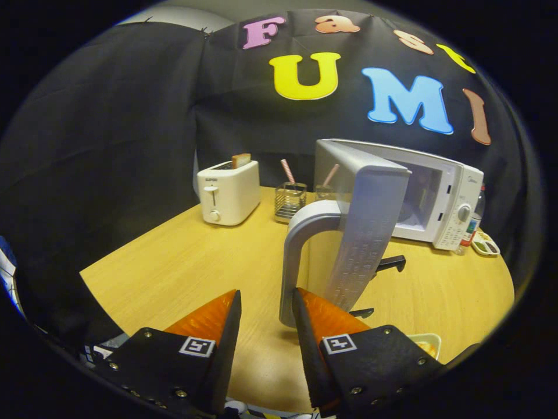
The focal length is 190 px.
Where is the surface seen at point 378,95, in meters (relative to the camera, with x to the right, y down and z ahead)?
(0.382, -0.496, 0.516)

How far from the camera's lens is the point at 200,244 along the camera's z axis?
0.42m

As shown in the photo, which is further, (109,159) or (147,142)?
(147,142)

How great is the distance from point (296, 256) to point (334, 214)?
1.68 inches

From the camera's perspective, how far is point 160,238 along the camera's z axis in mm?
438

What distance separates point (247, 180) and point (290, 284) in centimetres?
41.9

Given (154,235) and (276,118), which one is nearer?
(154,235)

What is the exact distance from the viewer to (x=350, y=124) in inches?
24.62

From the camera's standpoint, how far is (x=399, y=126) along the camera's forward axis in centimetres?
53.8

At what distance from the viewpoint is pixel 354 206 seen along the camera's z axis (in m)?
0.10

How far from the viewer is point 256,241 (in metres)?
0.43

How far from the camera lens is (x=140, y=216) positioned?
66.4 centimetres

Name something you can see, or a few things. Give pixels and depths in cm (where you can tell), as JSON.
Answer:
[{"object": "wooden table", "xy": [191, 267], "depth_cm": 33.7}, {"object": "white microwave", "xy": [438, 201]}, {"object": "small tray", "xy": [485, 243]}, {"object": "white toaster", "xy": [228, 192], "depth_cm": 45.2}]

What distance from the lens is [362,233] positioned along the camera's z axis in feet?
0.35

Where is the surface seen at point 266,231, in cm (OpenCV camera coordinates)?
(-3.1, 6.3, 47.7)

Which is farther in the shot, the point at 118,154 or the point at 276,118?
the point at 276,118

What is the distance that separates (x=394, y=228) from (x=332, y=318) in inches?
15.30

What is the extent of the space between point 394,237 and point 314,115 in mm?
583
